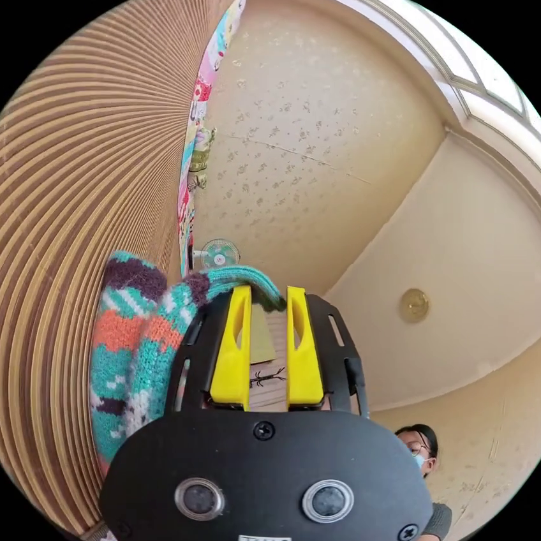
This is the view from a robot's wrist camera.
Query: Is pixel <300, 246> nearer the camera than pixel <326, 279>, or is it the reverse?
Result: pixel <300, 246>
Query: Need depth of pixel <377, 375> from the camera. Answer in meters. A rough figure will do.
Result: approximately 2.7 meters
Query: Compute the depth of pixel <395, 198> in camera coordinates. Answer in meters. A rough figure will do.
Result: approximately 2.5 meters
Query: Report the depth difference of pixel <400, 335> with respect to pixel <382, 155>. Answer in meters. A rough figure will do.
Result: approximately 0.5 meters
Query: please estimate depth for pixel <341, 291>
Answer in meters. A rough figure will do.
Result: approximately 3.8 meters
